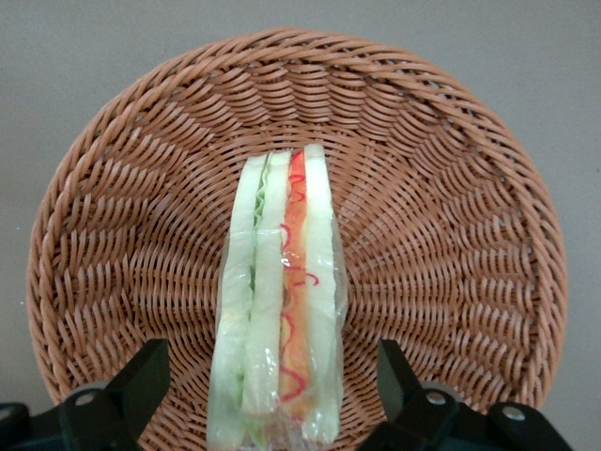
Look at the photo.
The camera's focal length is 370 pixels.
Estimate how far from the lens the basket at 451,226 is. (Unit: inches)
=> Close to 9.3 in.
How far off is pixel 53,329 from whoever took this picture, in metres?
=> The depth is 0.205 m.
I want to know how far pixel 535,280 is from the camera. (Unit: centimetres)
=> The camera is 19.6 cm from pixel 535,280.
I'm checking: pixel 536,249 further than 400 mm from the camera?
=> no
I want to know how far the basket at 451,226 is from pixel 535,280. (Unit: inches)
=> Close to 2.3 in.
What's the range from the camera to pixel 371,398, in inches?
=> Looks like 9.8 in.
